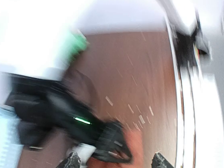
At what distance from the camera does the green towel located at 75,44 appear?
=> 511 mm, roughly.
Roughly how far is the green towel located at 75,44 from pixel 210,79 in the actual scene?
=> 494 mm
Which object has the greater depth, pixel 203,145 or pixel 45,156?
=> pixel 45,156
What distance separates pixel 36,147 from the camera?
=> It's roughly 188 mm from the lens.
How far away does pixel 217,42 sit from the point where this was shot?
=> It's about 399 mm away.
